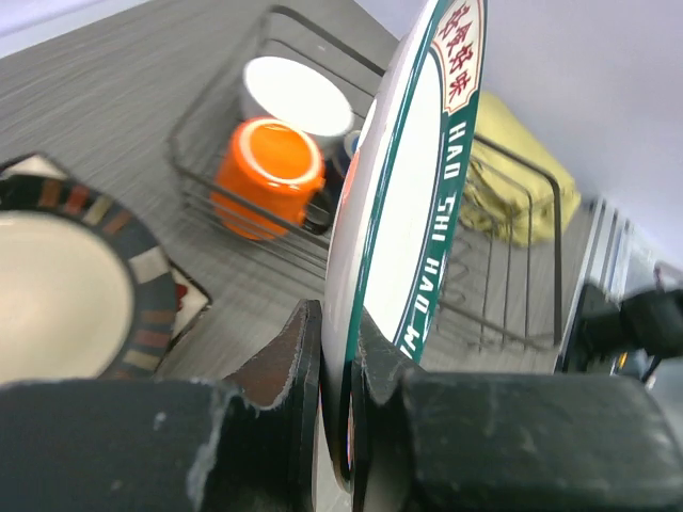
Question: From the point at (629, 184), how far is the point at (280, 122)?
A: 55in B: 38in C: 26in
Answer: C

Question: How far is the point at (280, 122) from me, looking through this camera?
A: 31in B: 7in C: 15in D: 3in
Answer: C

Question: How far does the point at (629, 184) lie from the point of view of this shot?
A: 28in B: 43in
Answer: A

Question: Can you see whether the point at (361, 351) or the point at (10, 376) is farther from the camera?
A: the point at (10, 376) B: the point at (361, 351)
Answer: A

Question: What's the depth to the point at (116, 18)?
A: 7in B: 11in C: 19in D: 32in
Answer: C

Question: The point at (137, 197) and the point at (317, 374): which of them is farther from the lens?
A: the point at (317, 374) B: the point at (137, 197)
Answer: B

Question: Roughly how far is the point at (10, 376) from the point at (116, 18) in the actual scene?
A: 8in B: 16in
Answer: B

